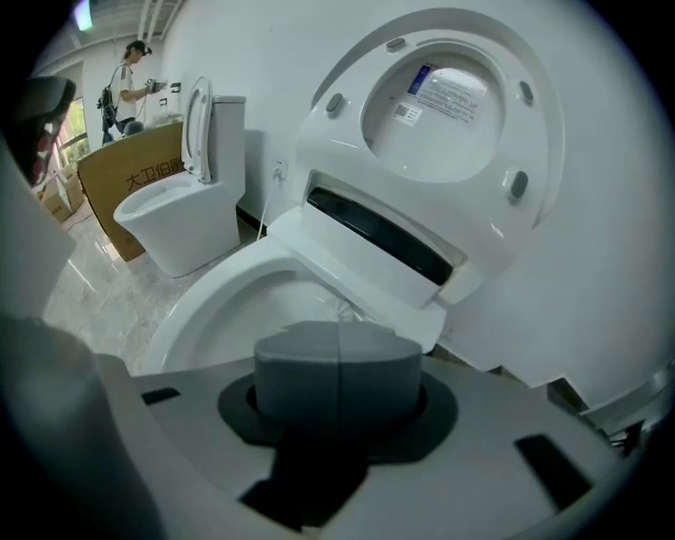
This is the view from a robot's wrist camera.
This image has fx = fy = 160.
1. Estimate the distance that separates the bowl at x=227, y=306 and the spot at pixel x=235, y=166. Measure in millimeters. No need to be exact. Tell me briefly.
Approximately 589 mm.
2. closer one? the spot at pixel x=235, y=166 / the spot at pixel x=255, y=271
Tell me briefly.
The spot at pixel x=255, y=271 sits closer.
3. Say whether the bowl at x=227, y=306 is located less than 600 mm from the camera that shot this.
yes
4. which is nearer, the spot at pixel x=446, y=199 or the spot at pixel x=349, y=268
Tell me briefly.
The spot at pixel x=446, y=199 is closest.
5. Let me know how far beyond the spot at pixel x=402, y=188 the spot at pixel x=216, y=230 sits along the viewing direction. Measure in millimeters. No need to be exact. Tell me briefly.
Estimated 437 mm.
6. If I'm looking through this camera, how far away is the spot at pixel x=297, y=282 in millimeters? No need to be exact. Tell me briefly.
Roughly 402 mm.
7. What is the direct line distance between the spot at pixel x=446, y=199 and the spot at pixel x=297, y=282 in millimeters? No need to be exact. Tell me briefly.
~357 mm
